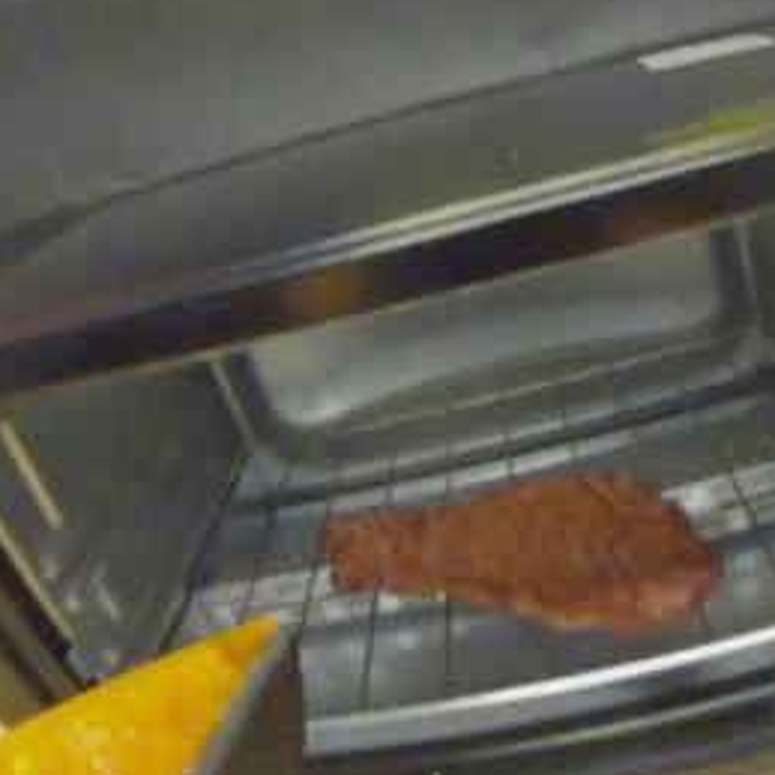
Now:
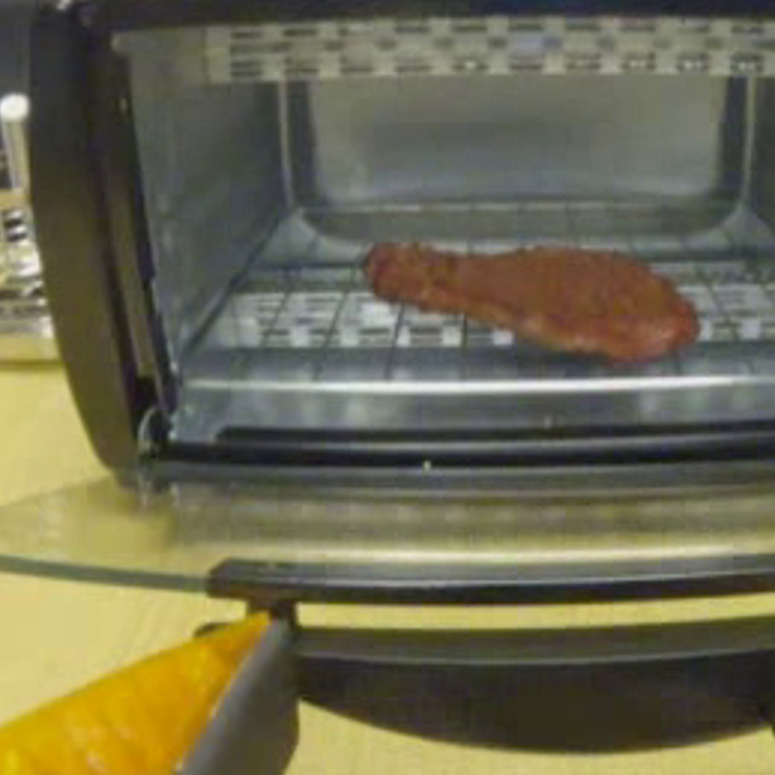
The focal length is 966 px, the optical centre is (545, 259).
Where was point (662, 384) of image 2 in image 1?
[691, 655]
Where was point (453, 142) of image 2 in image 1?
[413, 328]
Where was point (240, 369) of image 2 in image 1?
hidden
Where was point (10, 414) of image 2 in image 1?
hidden
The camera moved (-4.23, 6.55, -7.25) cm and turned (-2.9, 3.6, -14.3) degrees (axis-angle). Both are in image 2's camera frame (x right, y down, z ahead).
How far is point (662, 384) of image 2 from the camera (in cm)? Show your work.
Same point in image 1: (691, 655)
Lens distortion: too large to triangulate
Depth by eye ≈ 33.5 cm
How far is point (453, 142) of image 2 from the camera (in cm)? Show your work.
Same point in image 1: (413, 328)
Lens distortion: too large to triangulate
Depth by eye ≈ 50.2 cm
